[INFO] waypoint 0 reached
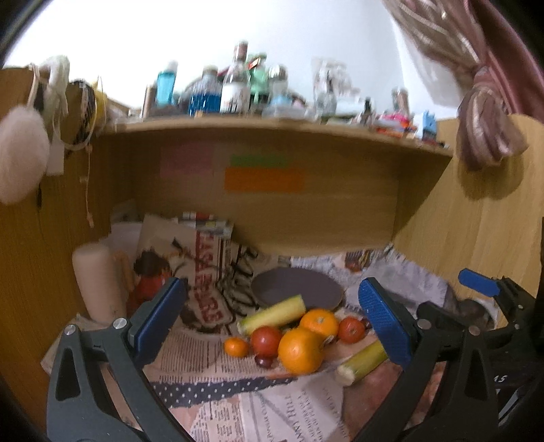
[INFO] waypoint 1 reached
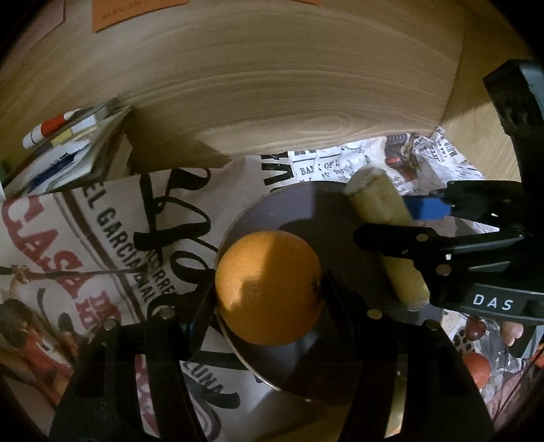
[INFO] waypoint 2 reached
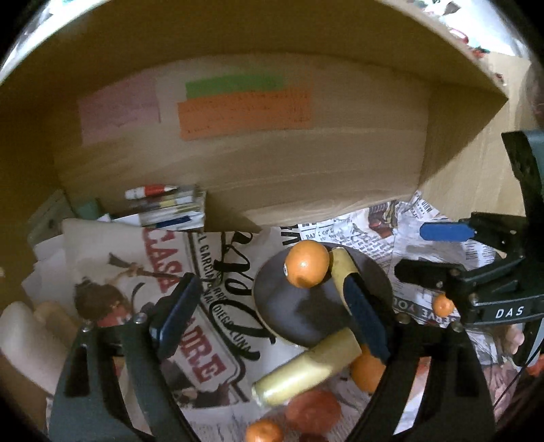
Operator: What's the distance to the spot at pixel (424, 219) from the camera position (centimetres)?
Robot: 42.3 cm
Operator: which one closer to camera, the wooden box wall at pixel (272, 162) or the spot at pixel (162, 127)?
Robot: the spot at pixel (162, 127)
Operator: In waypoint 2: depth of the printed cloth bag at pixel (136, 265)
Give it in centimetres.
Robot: 20.6 cm
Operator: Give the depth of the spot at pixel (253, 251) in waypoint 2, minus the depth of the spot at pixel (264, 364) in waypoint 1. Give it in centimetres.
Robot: 23.8 cm
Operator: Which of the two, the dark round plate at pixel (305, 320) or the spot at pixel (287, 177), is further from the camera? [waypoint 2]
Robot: the spot at pixel (287, 177)
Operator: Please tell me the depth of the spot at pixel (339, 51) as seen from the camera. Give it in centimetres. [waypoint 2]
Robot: 23.0 cm
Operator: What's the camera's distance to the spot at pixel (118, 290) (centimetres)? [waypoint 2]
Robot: 20.2 cm
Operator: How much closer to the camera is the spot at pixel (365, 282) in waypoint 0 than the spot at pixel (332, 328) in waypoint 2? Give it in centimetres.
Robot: 12.1 cm
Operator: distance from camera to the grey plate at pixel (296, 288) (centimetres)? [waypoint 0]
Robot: 45.2 cm
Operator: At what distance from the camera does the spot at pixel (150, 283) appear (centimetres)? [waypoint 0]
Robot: 36.3 cm
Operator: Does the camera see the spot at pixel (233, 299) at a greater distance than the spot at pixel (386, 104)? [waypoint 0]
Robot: no
